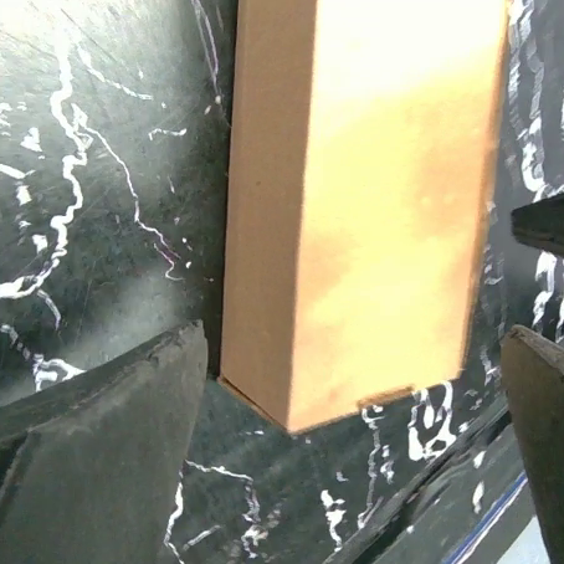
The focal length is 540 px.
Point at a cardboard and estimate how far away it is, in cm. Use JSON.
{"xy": [372, 49], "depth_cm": 16.7}
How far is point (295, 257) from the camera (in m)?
0.17
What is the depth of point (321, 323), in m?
0.18
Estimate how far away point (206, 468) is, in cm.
22.0
